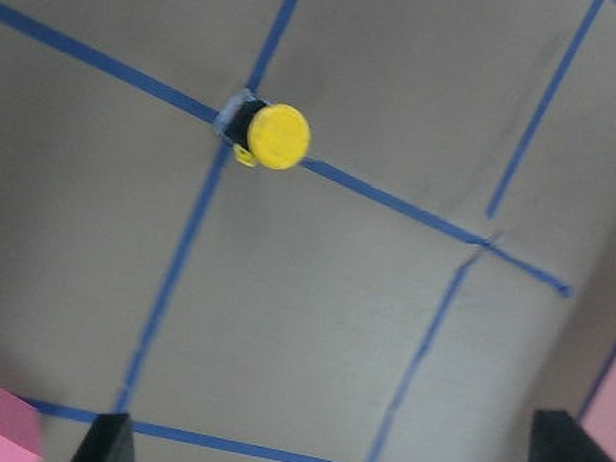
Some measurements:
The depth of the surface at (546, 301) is 50.5 centimetres.
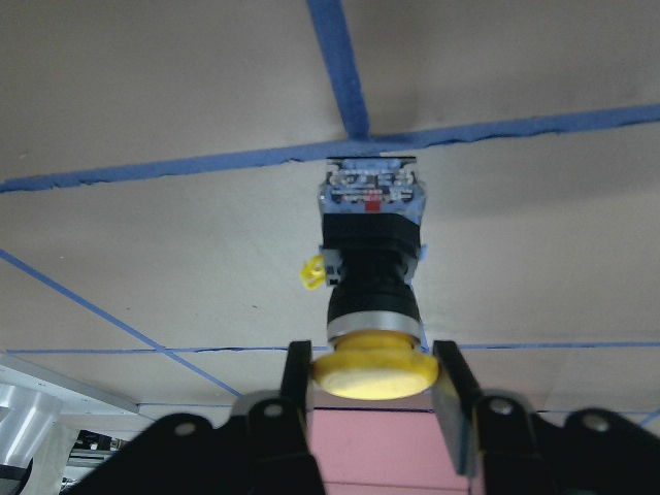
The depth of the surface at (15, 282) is 31.9 centimetres.
